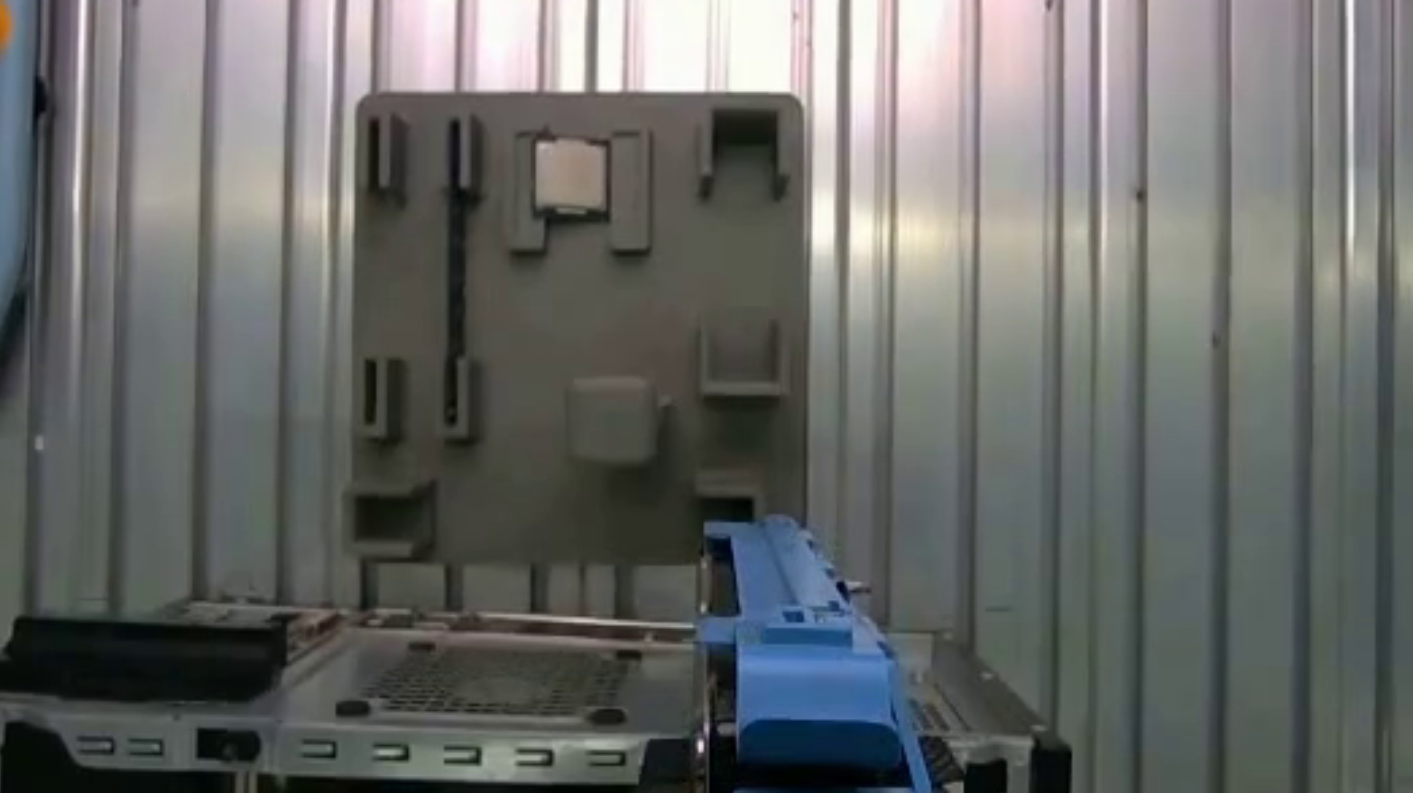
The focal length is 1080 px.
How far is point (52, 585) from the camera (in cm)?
50.2
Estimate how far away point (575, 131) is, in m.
0.49
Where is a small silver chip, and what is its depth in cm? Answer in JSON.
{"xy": [567, 161], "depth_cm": 48.8}
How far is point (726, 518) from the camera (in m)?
0.47
